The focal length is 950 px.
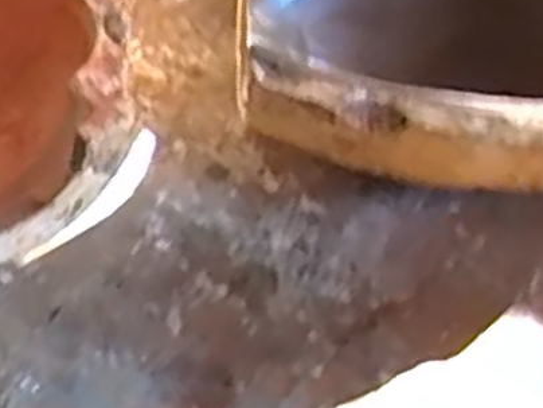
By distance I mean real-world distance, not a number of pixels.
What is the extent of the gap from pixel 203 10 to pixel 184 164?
0.187 m

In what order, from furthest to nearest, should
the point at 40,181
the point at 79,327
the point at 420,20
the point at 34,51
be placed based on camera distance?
the point at 420,20
the point at 34,51
the point at 79,327
the point at 40,181

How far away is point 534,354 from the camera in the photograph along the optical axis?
0.661 m

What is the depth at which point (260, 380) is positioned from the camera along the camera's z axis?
0.625 m

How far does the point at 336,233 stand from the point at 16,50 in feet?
0.909

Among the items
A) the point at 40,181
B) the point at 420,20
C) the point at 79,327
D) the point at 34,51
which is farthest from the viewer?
the point at 420,20

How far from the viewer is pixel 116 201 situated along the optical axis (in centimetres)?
69.6

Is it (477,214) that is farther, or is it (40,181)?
(477,214)

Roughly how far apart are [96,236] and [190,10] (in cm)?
27.5

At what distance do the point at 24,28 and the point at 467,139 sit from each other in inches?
13.00

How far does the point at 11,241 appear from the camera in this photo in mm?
548

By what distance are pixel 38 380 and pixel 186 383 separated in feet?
0.311

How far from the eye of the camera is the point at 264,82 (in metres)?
0.620

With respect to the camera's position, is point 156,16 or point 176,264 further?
point 156,16

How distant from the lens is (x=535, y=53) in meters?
0.772

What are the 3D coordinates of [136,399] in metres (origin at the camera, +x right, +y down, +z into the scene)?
(-0.086, 0.124, 0.599)

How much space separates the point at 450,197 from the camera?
2.383ft

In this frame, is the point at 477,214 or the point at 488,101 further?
the point at 477,214

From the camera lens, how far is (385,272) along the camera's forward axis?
694 mm

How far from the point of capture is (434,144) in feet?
1.976

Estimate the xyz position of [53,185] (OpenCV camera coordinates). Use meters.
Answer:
(-0.132, -0.011, 0.564)

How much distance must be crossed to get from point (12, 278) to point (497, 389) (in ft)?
1.090

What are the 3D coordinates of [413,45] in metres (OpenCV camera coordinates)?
(0.121, -0.137, 0.831)
